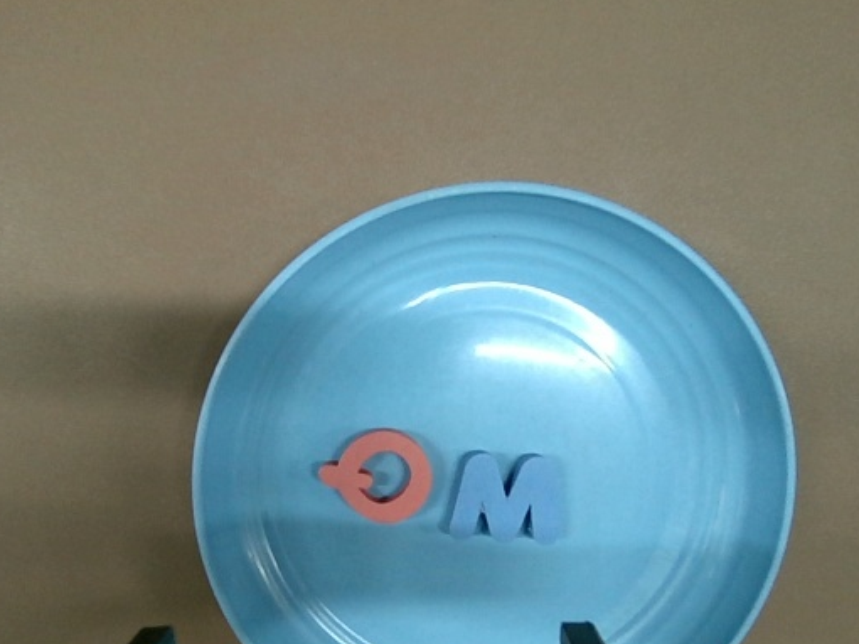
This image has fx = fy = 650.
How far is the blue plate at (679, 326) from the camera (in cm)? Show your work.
Physical size: about 19.7 cm
Edges: (225, 611), (761, 335)
Size in the image = sqrt((761 - 225)^2 + (611 - 335)^2) = 603 px
Depth = focal length * physical size / size in the image = 650 * 19.7 / 603 = 21.2 cm
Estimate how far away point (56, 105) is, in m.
0.22
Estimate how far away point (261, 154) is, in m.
0.23
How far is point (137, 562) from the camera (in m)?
0.24
